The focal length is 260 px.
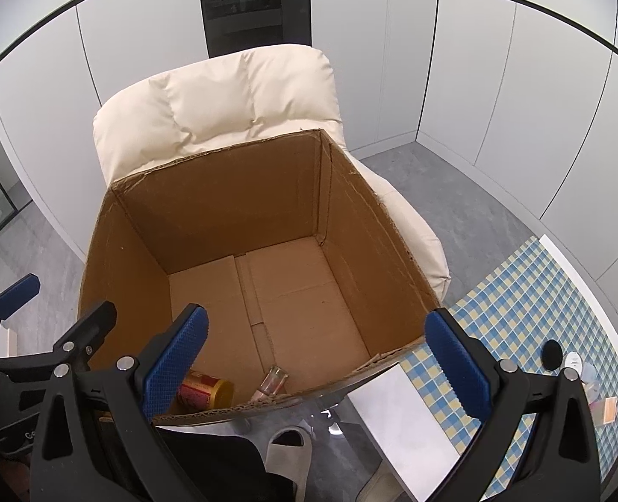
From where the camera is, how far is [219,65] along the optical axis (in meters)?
0.403

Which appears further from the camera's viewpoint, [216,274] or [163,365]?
[216,274]

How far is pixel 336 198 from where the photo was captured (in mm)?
351

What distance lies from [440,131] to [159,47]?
55.83 inches

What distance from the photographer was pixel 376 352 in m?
0.330

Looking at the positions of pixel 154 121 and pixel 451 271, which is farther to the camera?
pixel 451 271

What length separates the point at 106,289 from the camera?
219 millimetres

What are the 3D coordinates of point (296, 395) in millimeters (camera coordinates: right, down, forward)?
(-8, 87, 140)

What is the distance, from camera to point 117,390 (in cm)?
5.3

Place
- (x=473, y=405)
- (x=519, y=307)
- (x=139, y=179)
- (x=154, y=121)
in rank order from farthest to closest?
(x=154, y=121) → (x=519, y=307) → (x=139, y=179) → (x=473, y=405)

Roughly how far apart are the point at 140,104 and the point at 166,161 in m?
0.133

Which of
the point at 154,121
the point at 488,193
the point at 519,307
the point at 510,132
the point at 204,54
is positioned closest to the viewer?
the point at 519,307

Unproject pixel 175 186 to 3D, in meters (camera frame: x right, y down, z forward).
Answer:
(-0.174, -0.080, 0.301)

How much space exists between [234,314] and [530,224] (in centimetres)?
139.2

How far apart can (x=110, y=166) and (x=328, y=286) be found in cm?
46.1

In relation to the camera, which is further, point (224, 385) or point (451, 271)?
point (451, 271)

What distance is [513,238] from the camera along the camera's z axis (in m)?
0.975

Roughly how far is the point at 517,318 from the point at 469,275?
2.096 feet

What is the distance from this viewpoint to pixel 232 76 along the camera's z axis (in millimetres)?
417

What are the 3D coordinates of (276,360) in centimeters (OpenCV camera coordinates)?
(-4.7, 15.8, 35.2)

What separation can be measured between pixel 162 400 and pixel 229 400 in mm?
290

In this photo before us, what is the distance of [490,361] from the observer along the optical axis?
0.066 m

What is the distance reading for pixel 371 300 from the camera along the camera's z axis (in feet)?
1.061
